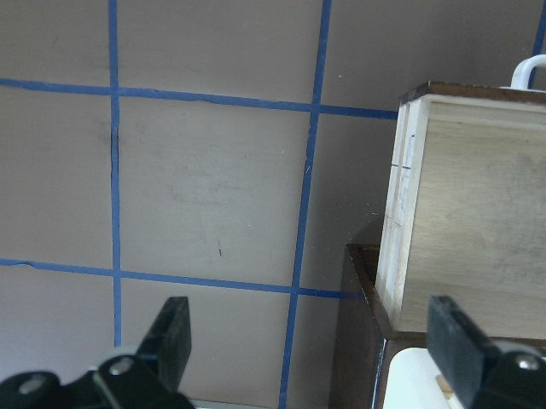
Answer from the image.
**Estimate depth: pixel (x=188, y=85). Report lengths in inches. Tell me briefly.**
Looking through the camera, pixel (x=188, y=85) is about 18.4 inches away.

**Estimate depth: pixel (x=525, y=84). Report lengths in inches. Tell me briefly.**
Looking through the camera, pixel (x=525, y=84) is about 12.7 inches away.

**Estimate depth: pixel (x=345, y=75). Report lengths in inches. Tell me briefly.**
Looking through the camera, pixel (x=345, y=75) is about 18.0 inches away.

